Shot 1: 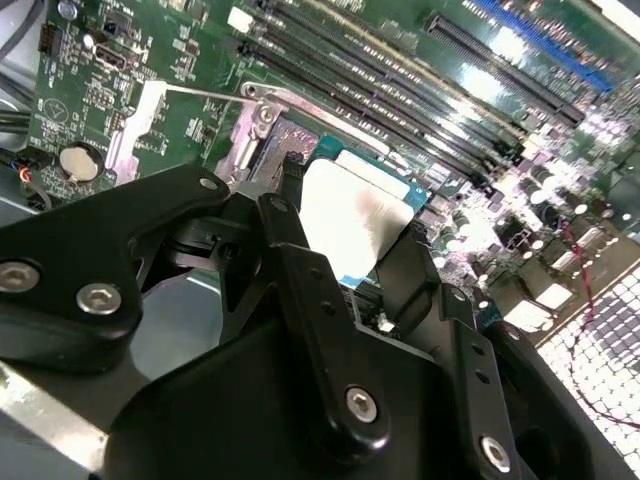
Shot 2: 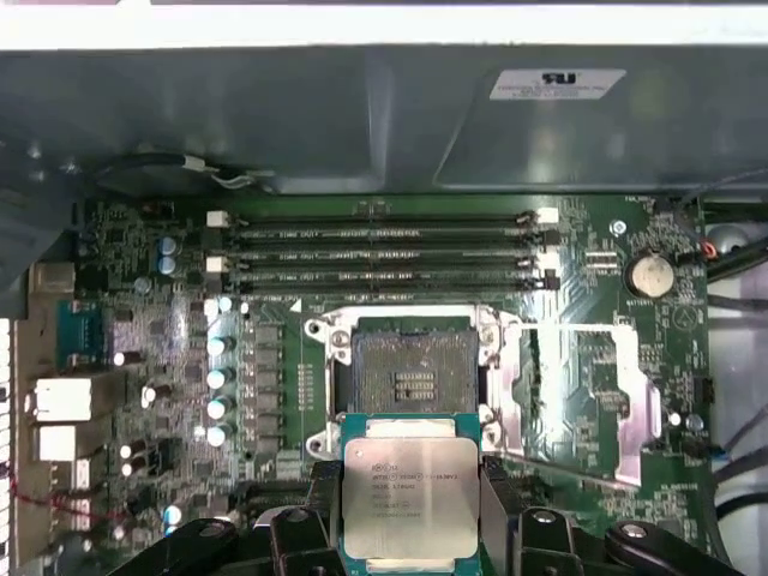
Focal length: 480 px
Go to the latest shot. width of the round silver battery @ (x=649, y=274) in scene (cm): 2
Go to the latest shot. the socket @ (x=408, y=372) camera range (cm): 22
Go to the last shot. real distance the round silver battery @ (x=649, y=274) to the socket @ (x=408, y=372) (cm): 12
